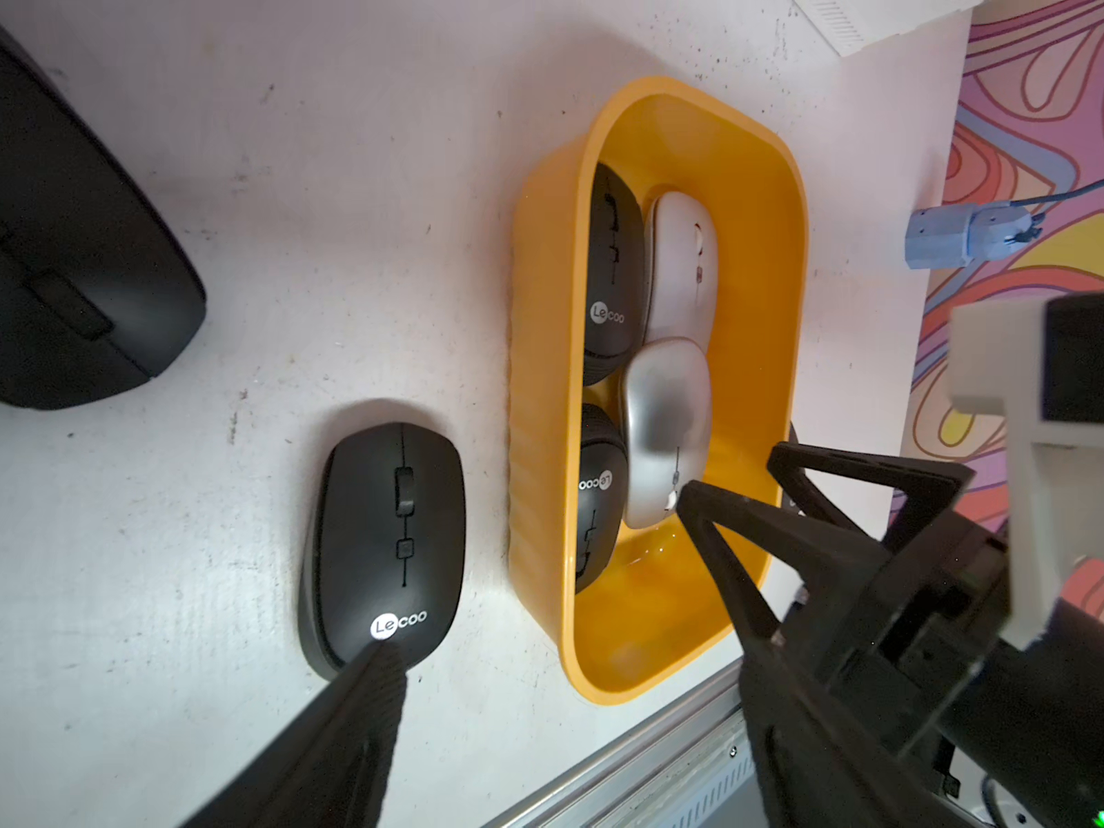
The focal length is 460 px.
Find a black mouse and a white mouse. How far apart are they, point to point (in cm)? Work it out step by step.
Black mouse: at (384, 559), depth ≈ 16.8 cm
White mouse: at (679, 228), depth ≈ 24.5 cm
Difference across the image ≈ 18.8 cm
Depth difference = 24.5 - 16.8 = 7.7 cm
Distance = √(difference across the image² + depth difference²) = √(18.8² + 7.7²) = 20.3 cm
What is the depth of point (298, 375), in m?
0.166
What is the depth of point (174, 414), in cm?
14.7
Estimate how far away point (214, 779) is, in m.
0.169
